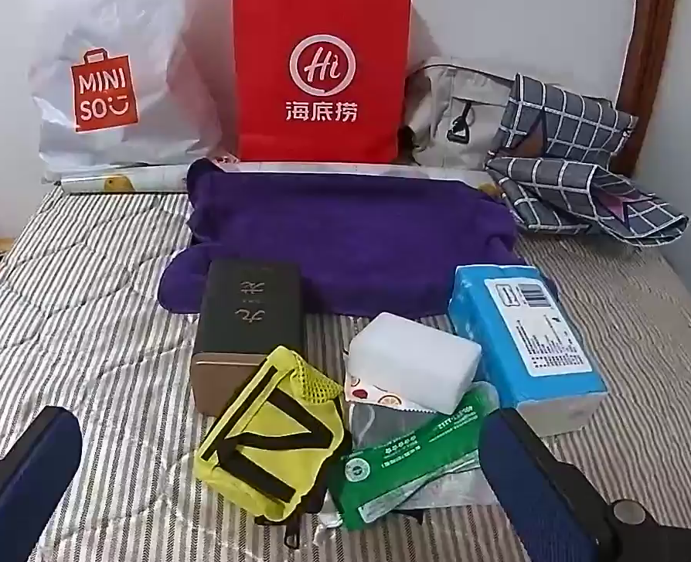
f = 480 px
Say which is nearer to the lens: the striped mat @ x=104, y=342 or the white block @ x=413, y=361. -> Going with the white block.
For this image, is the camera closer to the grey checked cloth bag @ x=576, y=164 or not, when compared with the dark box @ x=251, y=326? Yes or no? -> No.
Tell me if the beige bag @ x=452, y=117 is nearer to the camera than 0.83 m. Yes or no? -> Yes.
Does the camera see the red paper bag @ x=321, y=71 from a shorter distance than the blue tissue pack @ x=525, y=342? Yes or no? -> No.
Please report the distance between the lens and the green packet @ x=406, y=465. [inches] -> It's about 11.6 in away.
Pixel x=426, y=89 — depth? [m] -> 0.649 m or so.
